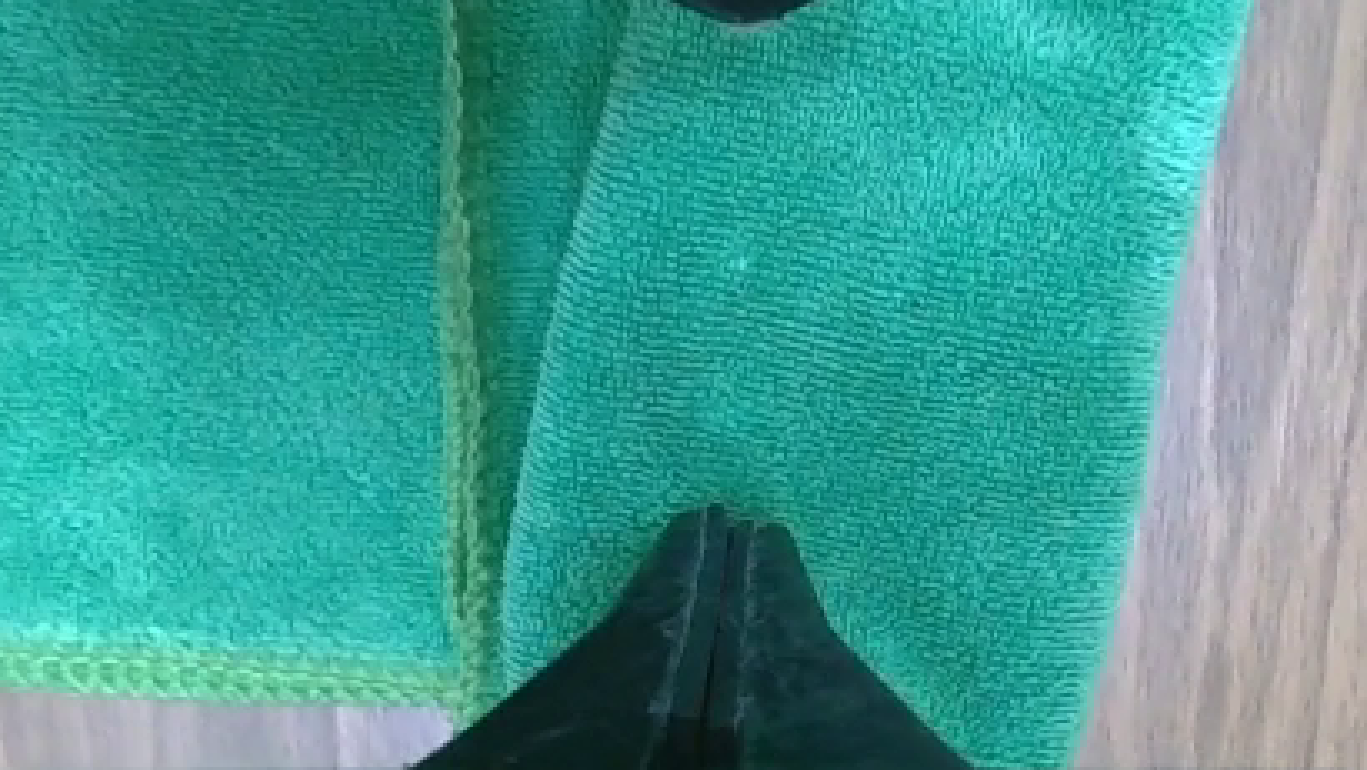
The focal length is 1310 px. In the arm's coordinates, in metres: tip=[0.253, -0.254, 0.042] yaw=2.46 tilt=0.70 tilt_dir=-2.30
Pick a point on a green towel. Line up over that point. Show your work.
Green towel: at (251, 278)
Going straight down, the gripper lands at: (731, 481)
Offset right in the image ≈ -0.060 m
Offset up in the image ≈ 0.029 m
Image right, in the arm's axes = (cos(yaw), sin(yaw)) = (cos(2.46), sin(2.46)) = (-0.777, 0.630)
Image up, in the arm's axes = (-sin(yaw), cos(yaw)) = (-0.630, -0.777)
Move = offset right × image right + offset up × image up = -0.060 × (-0.777, 0.630) + 0.029 × (-0.630, -0.777) = (0.028, -0.060) m
Target = tip + move = (0.253, -0.254) + (0.028, -0.060) = (0.281, -0.314) m
Length of the move = √(0.028² + (-0.060)²) = 0.066 m
Lined up to begin with (within 0.02 m)? 0.066 ≥ 0.02, so no
